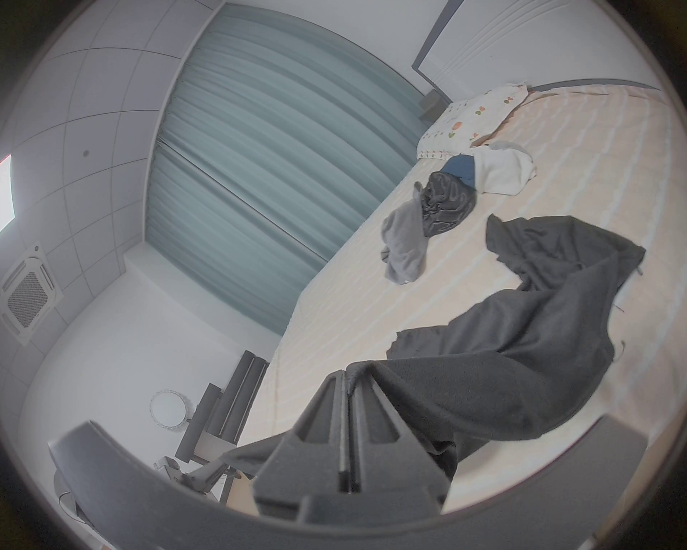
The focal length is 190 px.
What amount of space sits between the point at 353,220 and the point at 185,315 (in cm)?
262.8

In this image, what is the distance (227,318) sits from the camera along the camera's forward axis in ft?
7.904

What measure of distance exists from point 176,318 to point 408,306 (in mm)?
3193

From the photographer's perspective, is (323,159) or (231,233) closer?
(323,159)

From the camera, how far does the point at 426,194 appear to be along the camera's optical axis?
1.552 ft

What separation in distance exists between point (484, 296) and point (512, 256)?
0.260ft

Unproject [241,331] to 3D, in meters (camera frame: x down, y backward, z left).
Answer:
(0.821, -2.427, 1.478)

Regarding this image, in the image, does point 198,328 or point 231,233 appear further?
point 198,328

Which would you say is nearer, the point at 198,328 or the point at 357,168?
the point at 357,168

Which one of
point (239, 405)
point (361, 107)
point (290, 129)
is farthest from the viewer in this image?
point (239, 405)

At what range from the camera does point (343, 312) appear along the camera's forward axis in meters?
0.697

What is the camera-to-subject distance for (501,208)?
1.016ft

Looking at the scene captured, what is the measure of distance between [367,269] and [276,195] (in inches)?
51.22

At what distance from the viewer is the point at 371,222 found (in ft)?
3.770

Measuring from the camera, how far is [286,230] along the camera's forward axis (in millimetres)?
1762

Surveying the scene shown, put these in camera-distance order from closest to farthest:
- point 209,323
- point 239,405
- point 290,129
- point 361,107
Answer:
point 361,107, point 290,129, point 239,405, point 209,323

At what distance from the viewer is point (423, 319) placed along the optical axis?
0.351 m

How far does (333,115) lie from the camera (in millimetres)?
1178

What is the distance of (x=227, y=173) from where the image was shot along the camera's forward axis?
4.859ft

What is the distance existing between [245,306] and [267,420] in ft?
7.051

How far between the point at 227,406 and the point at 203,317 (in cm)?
121.7

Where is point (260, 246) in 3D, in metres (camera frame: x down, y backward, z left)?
(-0.302, -1.895, 0.899)

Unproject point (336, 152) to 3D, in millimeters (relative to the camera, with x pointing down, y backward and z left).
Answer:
(-983, -1341, 55)
